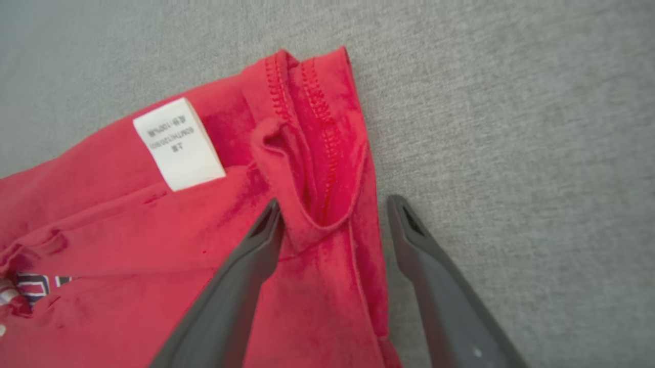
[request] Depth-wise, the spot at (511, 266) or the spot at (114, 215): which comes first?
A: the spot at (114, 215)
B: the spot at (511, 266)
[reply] B
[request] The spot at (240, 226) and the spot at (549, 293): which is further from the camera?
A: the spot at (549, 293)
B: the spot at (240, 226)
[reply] B
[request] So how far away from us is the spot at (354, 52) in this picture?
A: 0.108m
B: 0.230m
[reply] A
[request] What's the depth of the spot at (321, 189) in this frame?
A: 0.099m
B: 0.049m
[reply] A
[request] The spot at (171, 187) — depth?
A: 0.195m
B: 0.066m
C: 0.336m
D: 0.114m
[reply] D
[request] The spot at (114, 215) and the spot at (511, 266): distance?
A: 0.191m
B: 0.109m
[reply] A
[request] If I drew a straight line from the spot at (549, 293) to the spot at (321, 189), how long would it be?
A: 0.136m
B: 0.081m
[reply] B
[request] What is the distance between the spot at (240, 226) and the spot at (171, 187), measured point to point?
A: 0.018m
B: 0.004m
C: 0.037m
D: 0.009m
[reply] C
